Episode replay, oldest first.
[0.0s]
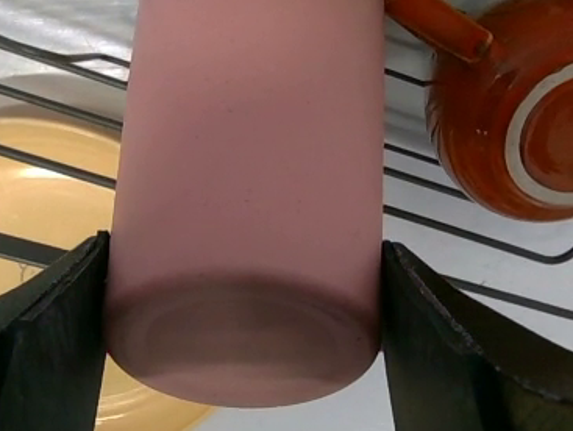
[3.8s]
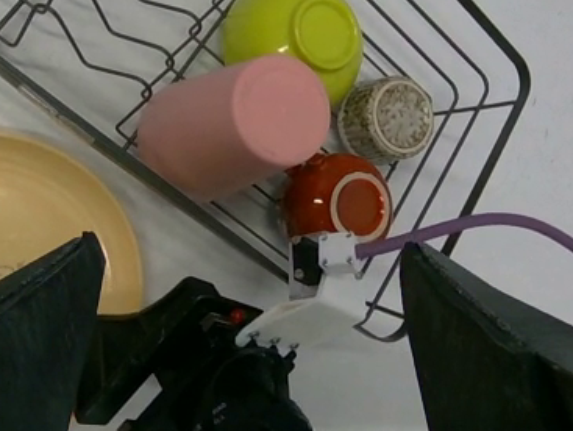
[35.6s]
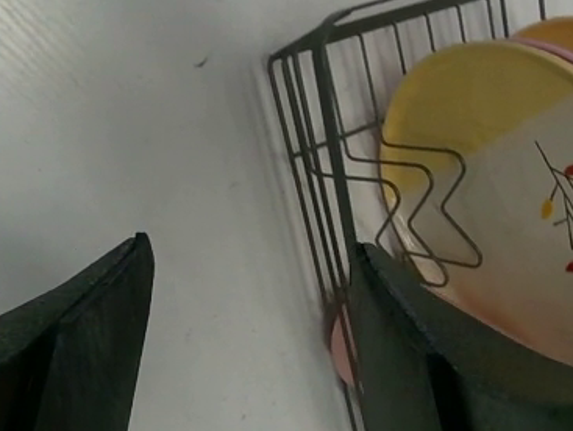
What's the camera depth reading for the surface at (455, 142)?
approx. 37.2 cm
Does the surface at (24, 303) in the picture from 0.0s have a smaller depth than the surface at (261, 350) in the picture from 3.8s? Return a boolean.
true
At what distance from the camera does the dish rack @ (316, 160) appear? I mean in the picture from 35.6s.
approx. 41.0 cm
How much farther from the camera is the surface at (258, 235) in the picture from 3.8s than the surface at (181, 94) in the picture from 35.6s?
11.6 cm
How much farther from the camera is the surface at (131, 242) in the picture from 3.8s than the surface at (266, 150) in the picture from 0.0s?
29.6 cm
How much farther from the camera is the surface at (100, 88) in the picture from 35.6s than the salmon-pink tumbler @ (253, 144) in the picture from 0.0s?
21.7 cm
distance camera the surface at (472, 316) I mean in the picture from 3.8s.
approx. 9.9 cm
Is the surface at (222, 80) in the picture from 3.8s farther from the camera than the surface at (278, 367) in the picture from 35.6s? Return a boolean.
false
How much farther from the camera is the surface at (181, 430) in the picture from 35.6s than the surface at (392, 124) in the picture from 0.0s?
13.1 cm
